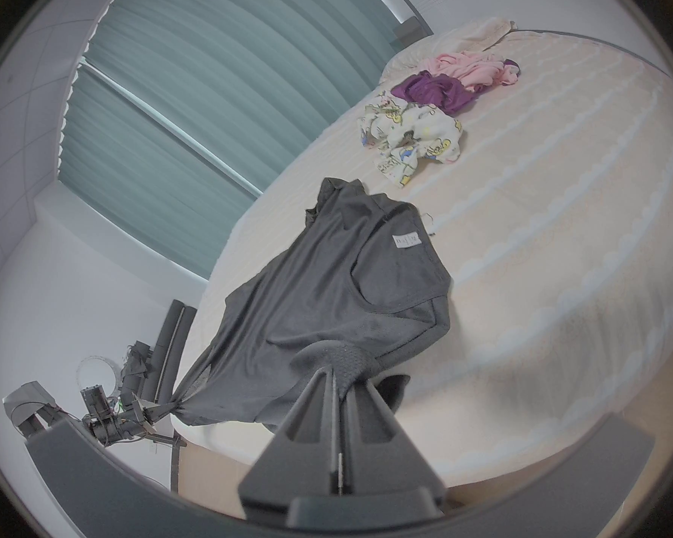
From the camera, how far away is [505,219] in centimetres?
16.0

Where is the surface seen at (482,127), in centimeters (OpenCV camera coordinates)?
(24.4, -23.3, 23.1)

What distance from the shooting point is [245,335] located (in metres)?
0.39

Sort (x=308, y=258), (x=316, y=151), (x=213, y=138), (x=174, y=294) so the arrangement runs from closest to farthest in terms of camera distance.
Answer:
(x=308, y=258), (x=316, y=151), (x=213, y=138), (x=174, y=294)

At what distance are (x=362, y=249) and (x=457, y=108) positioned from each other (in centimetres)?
35.1

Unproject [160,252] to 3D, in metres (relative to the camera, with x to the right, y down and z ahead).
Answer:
(-2.236, -0.203, 1.956)

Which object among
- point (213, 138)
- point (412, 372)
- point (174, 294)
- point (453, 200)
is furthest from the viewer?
point (174, 294)

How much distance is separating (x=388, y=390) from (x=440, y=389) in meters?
0.04

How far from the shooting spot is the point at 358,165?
450 millimetres

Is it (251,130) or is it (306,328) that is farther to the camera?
(251,130)

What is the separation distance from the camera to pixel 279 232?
0.59 m

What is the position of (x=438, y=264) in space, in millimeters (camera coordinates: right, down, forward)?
(107, -4, 191)

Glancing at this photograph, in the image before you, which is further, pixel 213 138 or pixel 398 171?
pixel 213 138

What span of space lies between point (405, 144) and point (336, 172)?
259 mm

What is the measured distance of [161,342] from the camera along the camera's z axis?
1591 millimetres

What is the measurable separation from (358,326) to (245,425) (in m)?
0.27

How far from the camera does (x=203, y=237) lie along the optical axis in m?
1.93

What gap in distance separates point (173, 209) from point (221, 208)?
22.60 inches

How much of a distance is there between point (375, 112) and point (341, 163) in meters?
0.19

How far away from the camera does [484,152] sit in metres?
0.21

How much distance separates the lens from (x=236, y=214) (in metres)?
1.78

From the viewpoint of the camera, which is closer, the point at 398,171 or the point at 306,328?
the point at 306,328

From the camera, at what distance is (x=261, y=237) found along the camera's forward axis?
713 mm
